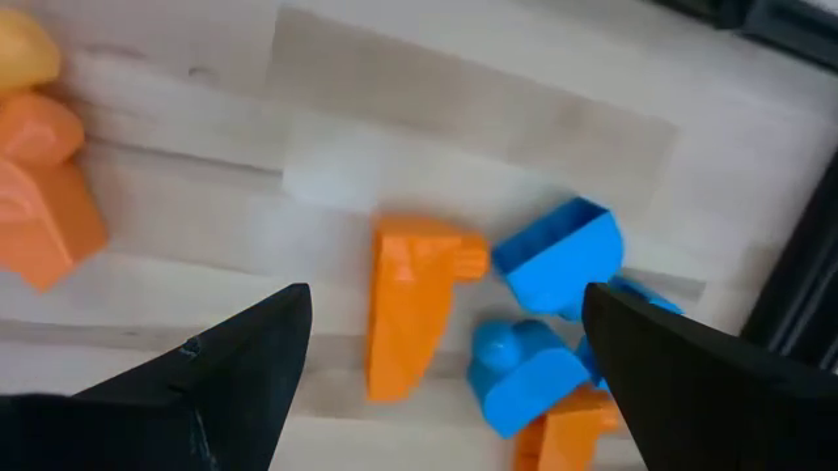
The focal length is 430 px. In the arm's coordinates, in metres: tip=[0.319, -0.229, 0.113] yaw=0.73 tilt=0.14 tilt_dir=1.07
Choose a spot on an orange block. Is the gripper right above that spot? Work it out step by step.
Orange block: pixel (432, 255)
Going straight down, the gripper lands at: (407, 195)
Offset right in the picture: about 0.009 m
Offset up in the picture: about -0.023 m
Picture right, in the arm's axes = (cos(yaw), sin(yaw)) = (cos(0.73), sin(0.73)) = (0.745, 0.667)
Picture up, in the arm's axes = (-sin(yaw), cos(yaw)) = (-0.667, 0.745)
Move = offset right * picture right + offset up * picture up = 0.009 * (0.745, 0.667) + (-0.023) * (-0.667, 0.745) = (0.022, -0.011) m
Goal = tip + move = (0.319, -0.229) + (0.022, -0.011) = (0.341, -0.240) m
Length of the move = sqrt(0.022^2 + (-0.011)^2) = 0.025 m
Lined up (within 0.02 m)? 0.025 >= 0.02, so no
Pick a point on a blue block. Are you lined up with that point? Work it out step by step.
Blue block: pixel (528, 372)
Going straight down, the gripper lands at: (407, 195)
Offset right in the picture: about 0.066 m
Offset up in the picture: about -0.096 m
Picture right, in the arm's axes = (cos(yaw), sin(yaw)) = (cos(0.73), sin(0.73)) = (0.745, 0.667)
Picture up, in the arm's axes = (-sin(yaw), cos(yaw)) = (-0.667, 0.745)
Move = offset right * picture right + offset up * picture up = 0.066 * (0.745, 0.667) + (-0.096) * (-0.667, 0.745) = (0.113, -0.027) m
Goal = tip + move = (0.319, -0.229) + (0.113, -0.027) = (0.432, -0.256) m
Length of the move = sqrt(0.113^2 + (-0.027)^2) = 0.116 m
Lined up (within 0.02 m)? 0.116 >= 0.02, so no
